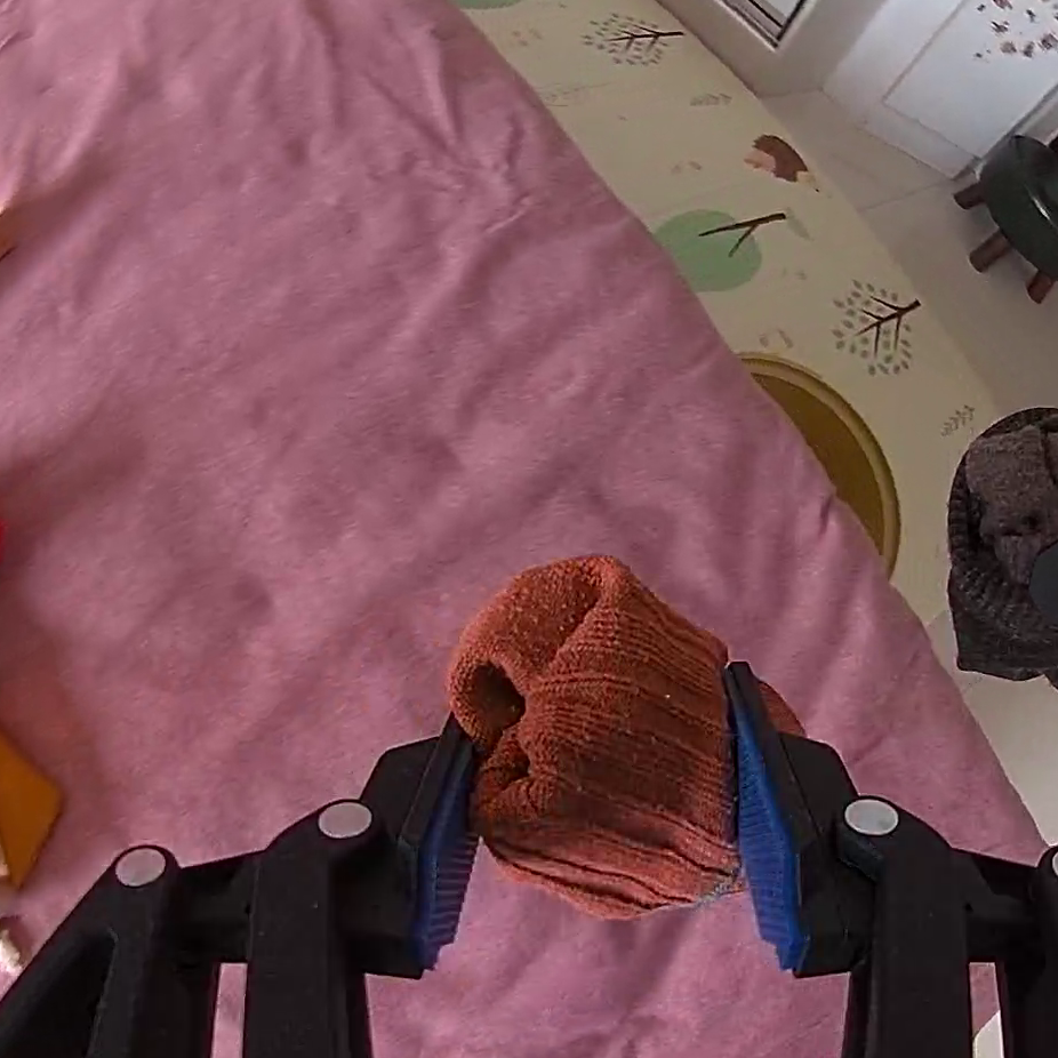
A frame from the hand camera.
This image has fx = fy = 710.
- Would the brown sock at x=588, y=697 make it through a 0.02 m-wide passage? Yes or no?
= No
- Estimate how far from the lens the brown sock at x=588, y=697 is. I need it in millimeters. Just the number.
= 93
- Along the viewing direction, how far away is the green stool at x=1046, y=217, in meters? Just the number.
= 1.120
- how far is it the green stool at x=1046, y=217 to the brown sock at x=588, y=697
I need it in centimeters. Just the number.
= 149.0
